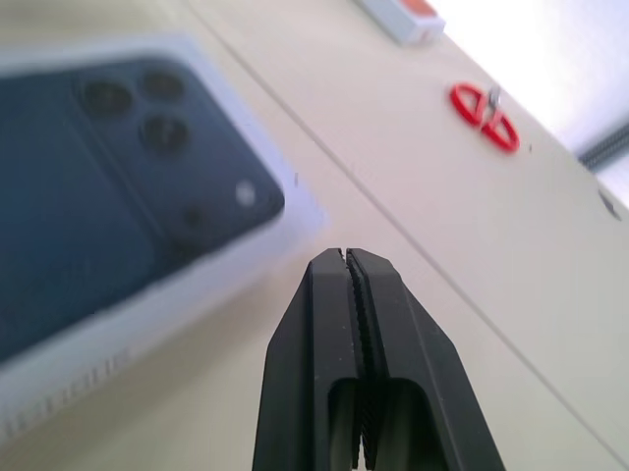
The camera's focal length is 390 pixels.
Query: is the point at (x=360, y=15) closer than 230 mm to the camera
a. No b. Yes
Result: a
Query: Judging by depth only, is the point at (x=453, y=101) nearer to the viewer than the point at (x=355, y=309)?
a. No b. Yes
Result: a
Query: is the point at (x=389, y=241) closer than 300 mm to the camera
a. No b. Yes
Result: b
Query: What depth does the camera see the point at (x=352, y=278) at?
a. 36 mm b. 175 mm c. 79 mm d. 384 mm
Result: c
